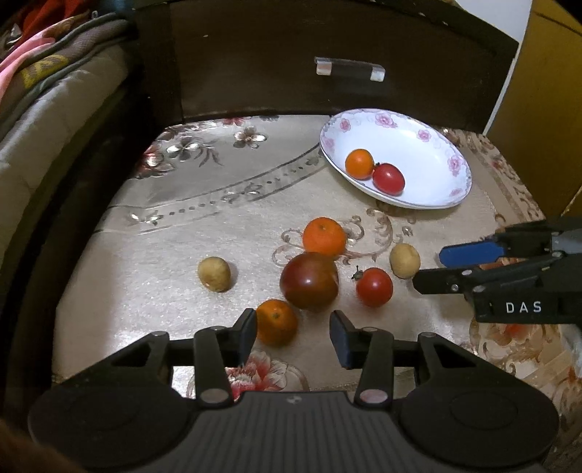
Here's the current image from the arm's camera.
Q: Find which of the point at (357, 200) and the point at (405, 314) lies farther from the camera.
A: Farther: the point at (357, 200)
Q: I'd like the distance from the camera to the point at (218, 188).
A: 26.5 centimeters, roughly.
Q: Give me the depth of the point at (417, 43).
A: Roughly 24.8 centimeters.
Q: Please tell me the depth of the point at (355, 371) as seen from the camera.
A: Roughly 17.5 centimeters from the viewpoint.
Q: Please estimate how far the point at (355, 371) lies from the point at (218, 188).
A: Roughly 21.2 centimeters in a straight line.
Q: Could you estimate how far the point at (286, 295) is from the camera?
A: The depth is 18.3 centimeters.
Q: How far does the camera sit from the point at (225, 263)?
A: Maybe 19.6 centimeters.
